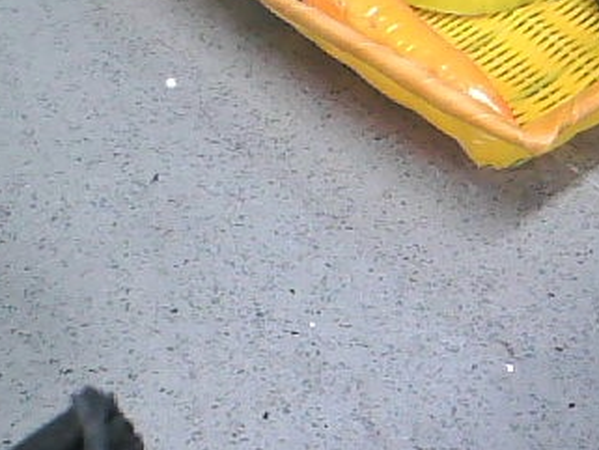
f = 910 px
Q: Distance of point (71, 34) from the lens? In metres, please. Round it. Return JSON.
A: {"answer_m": 0.50}
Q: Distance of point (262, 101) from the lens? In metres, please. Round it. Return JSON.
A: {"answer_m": 0.46}
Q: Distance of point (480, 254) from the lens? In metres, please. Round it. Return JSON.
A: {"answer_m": 0.39}
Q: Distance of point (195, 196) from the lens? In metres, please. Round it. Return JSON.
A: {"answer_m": 0.42}
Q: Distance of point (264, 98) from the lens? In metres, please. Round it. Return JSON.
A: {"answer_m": 0.46}
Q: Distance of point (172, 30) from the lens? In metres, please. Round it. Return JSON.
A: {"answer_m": 0.51}
